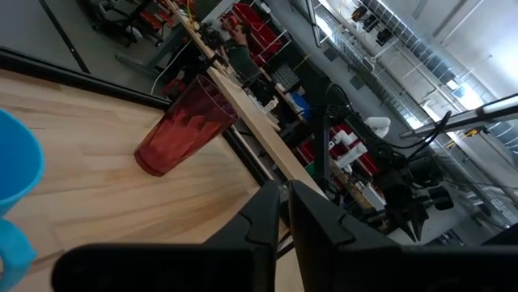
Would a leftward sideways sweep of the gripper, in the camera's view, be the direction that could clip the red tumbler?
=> yes
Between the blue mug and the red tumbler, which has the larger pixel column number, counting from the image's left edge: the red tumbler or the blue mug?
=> the red tumbler
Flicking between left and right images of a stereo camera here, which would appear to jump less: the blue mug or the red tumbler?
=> the red tumbler
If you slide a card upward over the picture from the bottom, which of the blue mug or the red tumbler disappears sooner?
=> the blue mug
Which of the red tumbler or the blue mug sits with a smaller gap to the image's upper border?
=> the red tumbler
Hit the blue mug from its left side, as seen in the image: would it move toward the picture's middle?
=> yes
